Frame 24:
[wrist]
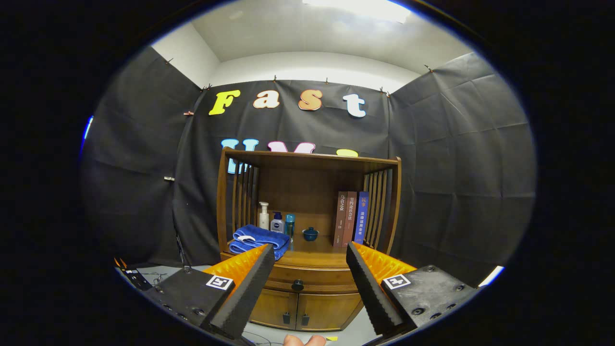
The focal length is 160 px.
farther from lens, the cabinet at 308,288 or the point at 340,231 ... The point at 340,231.
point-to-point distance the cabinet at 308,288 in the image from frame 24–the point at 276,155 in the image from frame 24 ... 48.7 centimeters.
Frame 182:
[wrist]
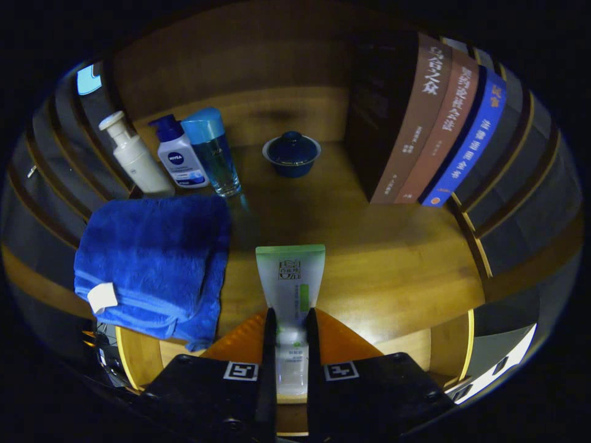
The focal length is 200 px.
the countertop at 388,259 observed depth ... 20.9 centimeters.
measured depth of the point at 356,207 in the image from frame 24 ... 59.3 centimeters.
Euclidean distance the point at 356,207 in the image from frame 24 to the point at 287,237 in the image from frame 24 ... 29.8 centimeters.
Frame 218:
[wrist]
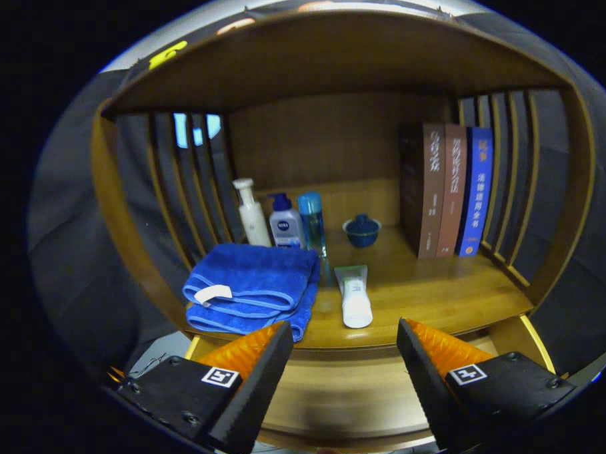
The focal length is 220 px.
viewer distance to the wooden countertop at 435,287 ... 27.0 centimeters.
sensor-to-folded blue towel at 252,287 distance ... 26.5 centimeters.
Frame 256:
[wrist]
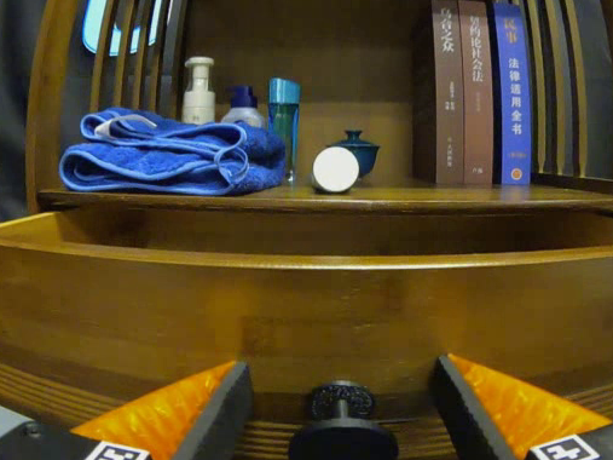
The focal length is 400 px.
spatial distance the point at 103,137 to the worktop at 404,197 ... 25.8 centimeters.
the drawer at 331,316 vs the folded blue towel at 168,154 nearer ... The drawer.
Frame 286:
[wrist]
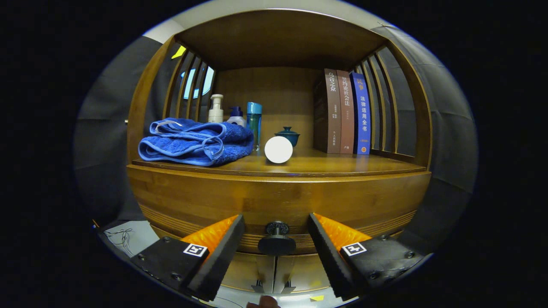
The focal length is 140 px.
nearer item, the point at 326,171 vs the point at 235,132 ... The point at 326,171.
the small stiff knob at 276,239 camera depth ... 10.2 centimeters.
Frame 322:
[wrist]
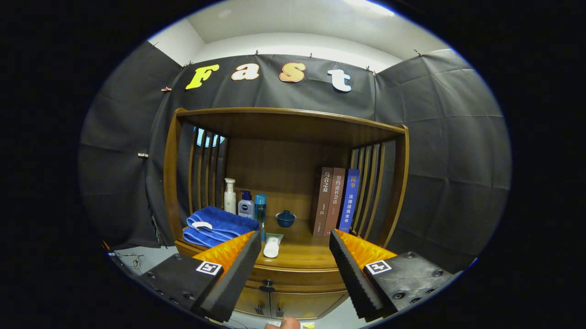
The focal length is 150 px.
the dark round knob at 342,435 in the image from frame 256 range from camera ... 11.0 centimeters.
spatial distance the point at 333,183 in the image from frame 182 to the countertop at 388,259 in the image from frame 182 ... 14.1 centimeters.
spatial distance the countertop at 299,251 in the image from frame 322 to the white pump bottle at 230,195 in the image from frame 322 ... 31.0 centimeters.
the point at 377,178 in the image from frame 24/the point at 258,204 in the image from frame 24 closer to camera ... The point at 377,178 in the image from frame 24.
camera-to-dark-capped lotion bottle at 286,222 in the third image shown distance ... 41.7 centimeters.
